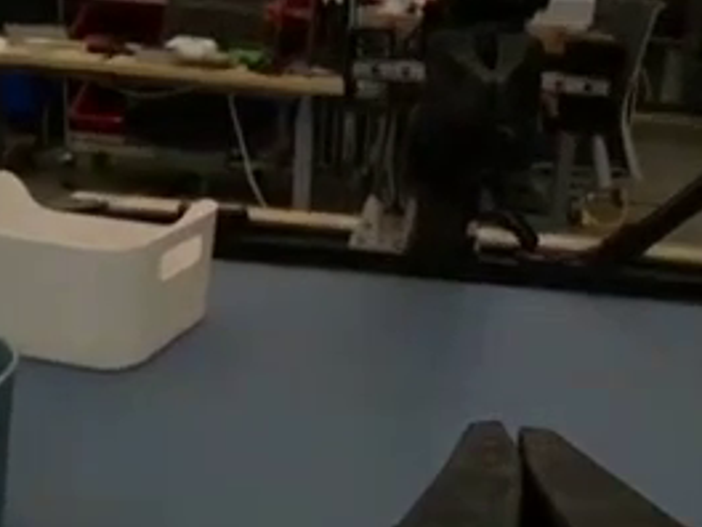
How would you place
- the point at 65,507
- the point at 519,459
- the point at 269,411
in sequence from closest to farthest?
the point at 519,459 → the point at 65,507 → the point at 269,411

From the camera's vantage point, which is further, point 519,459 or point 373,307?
point 373,307

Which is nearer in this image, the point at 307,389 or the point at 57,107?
the point at 307,389

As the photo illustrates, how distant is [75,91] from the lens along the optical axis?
12.225ft

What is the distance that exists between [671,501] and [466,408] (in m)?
0.138

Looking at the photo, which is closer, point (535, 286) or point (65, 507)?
point (65, 507)

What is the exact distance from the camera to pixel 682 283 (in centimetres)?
72.7

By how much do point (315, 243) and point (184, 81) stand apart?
7.029ft

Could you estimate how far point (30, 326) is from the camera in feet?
1.794

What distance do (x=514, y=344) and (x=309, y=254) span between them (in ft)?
0.733

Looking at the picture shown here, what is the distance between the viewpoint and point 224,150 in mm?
3258

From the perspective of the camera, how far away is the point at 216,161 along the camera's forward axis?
3.289 m

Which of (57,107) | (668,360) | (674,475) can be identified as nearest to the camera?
(674,475)

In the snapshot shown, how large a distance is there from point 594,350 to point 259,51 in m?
2.567

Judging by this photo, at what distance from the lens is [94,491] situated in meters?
0.420

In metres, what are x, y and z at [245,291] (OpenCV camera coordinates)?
(-0.080, 0.023, 0.692)

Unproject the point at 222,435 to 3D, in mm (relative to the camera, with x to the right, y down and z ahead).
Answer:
(-69, 94, 475)

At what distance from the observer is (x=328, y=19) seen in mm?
2872

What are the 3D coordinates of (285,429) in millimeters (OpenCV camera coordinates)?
(-35, 94, 484)

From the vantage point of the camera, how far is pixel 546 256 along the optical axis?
29.78 inches

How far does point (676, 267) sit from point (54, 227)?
52.2cm

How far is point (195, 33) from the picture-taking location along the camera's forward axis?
3194mm

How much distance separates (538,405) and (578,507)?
18.11 inches
